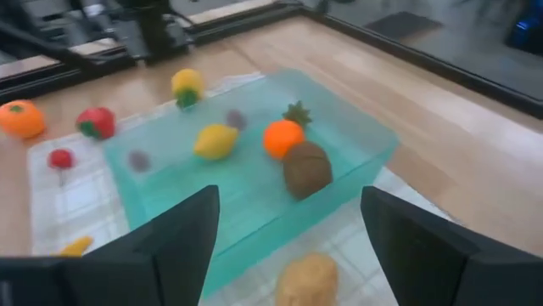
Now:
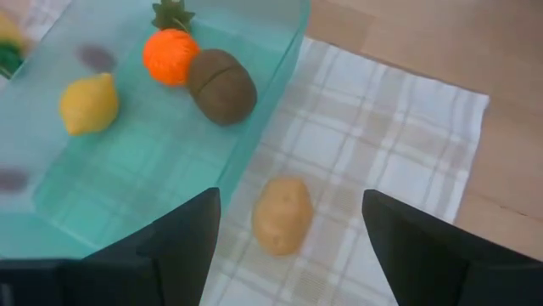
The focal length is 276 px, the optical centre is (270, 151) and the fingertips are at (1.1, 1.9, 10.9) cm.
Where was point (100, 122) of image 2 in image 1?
[214, 154]
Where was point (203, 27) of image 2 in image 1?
[313, 131]
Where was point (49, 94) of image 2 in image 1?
[195, 126]
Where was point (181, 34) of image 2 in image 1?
[297, 126]
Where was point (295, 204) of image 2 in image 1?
[320, 281]
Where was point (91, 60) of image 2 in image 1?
[232, 118]
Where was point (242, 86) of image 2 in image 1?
[322, 174]
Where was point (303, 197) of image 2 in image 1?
[330, 279]
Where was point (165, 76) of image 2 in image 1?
[272, 146]
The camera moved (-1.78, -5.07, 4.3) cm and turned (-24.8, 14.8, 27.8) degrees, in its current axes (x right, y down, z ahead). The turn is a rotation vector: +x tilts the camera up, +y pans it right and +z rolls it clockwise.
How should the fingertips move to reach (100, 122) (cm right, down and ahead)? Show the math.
Match in image 1: (214, 154)
Lens distortion: small
With the camera's turn undone = (214, 154) rotated by (24.8, -14.8, -27.8) degrees = (106, 77)
Shift in y = 77 - 122 = -45 px
Pixels from centre = 77 - 151 = -74 px
Depth = (focal length * move down - pixels from centre * move ahead) / shift = (276 * (-5.07) - (-74) * 4.3) / (-45) = (-1399.32 - (-318.2)) / (-45) = -1081.12 / (-45) = 24.0 cm
Right of the camera: about -15.0 cm
Down from the camera: about -2.5 cm
From the fingertips = (right, down, depth) - fingertips = (-15.0, -2.5, 24.0) - (1.1, 1.9, 10.9) = (-16.1, -4.4, 13.1) cm
Would closing now pinch that exact spot? no
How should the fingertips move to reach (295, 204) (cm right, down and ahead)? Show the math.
Match in image 1: (320, 281)
Lens distortion: small
With the camera's turn undone = (320, 281) rotated by (24.8, -14.8, -27.8) degrees = (270, 138)
Shift in y = 138 - 204 = -66 px
Pixels from centre = 138 - 151 = -13 px
Depth = (focal length * move down - pixels from centre * move ahead) / shift = (276 * (-5.07) - (-13) * 4.3) / (-66) = (-1399.32 - (-55.9)) / (-66) = -1343.42 / (-66) = 20.4 cm
Right of the camera = (x - centre x) * depth / focal length = (295 - 270) * 20.4 / 276 = 1.8 cm
Down from the camera = (y - centre y) * depth / focal length = (204 - 151) * 20.4 / 276 = 3.9 cm
From the fingertips = (right, down, depth) - fingertips = (1.8, 3.9, 20.4) - (1.1, 1.9, 10.9) = (0.7, 2.0, 9.5) cm
Would closing now pinch that exact spot? no
